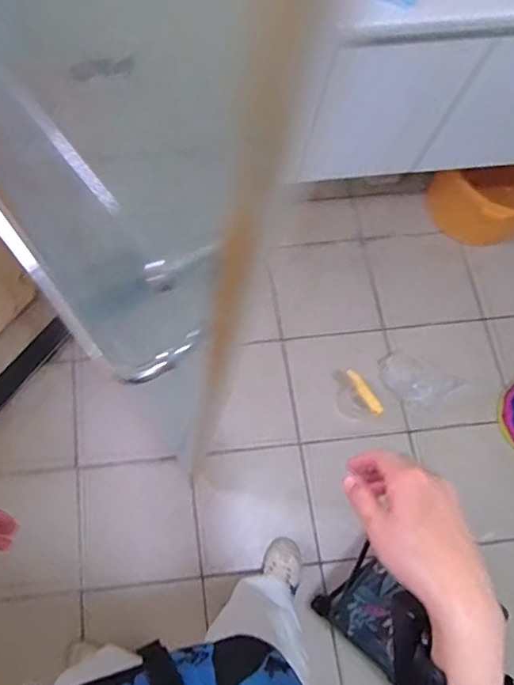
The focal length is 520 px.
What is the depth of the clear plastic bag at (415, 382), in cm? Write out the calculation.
Edges: (378, 360), (450, 393)
Physical span ~ 21.6 cm
Span in pixels = sqrt((450 - 378)**2 + (393 - 360)**2) = 79 px
Depth = focal length * physical span / span in pixels = 520 * 21.6 / 79 = 142.2 cm
